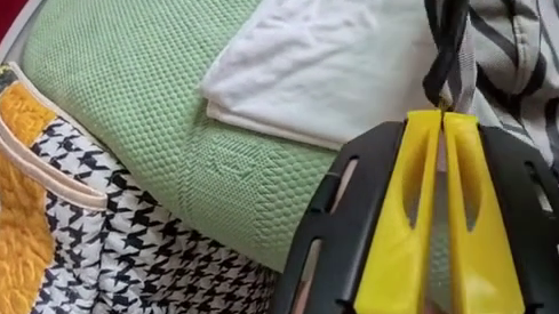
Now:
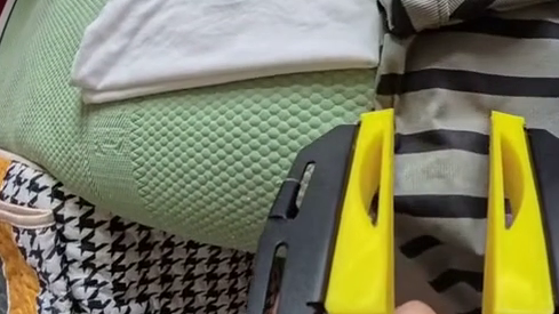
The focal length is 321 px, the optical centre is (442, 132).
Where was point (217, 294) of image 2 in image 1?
out of view
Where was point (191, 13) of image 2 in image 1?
[355, 84]
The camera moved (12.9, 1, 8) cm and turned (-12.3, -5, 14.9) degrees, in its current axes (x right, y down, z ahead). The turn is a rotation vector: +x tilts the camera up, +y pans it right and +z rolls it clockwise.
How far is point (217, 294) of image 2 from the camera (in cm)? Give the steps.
Match in image 1: out of view, so can't triangulate
Depth ≈ 38.6 cm
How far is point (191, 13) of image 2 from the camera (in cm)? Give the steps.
Match in image 1: (355, 84)
Lens distortion: too large to triangulate
Depth ≈ 19.9 cm
